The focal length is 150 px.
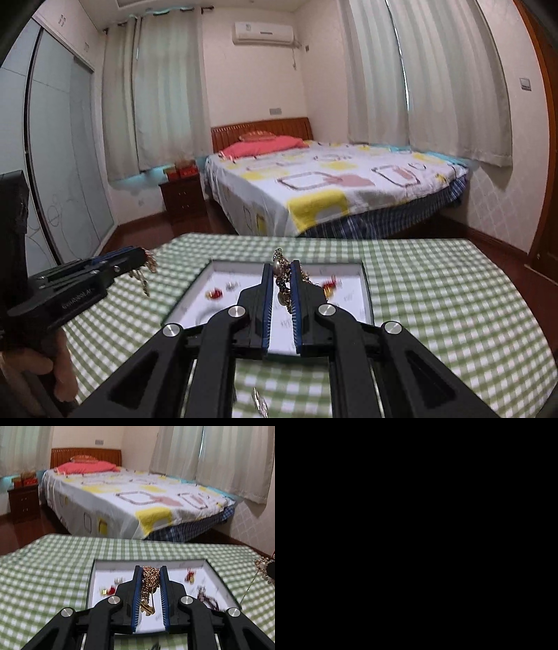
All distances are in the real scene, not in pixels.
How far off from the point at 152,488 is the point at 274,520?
4.572 feet

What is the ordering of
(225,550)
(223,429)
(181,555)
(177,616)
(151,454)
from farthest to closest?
(151,454)
(223,429)
(225,550)
(181,555)
(177,616)

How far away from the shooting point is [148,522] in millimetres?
637

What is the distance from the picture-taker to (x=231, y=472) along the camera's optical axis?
52.34 inches

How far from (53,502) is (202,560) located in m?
1.599

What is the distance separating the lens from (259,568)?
146 mm

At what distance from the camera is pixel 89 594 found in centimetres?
29.9

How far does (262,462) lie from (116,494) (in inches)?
58.41

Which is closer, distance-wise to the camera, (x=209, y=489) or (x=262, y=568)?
(x=262, y=568)

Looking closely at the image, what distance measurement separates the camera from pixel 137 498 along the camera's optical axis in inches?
32.63

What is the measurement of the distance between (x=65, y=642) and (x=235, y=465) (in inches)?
71.68

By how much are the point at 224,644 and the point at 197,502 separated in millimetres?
1169

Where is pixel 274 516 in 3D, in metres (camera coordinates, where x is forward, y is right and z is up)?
(1.163, 1.490, 0.222)

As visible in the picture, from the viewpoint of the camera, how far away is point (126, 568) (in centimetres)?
41.3

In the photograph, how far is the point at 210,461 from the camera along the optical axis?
1.494 m

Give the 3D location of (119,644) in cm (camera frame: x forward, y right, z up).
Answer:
(23.0, -3.8, -19.3)

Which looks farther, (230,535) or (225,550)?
(230,535)

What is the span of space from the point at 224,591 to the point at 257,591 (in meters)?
0.150

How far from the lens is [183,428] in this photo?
157.5 cm

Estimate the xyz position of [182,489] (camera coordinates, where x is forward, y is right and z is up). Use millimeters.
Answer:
(1351, 419, 461)

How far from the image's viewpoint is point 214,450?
1.402 m

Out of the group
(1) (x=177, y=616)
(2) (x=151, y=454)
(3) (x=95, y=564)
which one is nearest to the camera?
(1) (x=177, y=616)

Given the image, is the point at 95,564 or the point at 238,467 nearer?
the point at 95,564
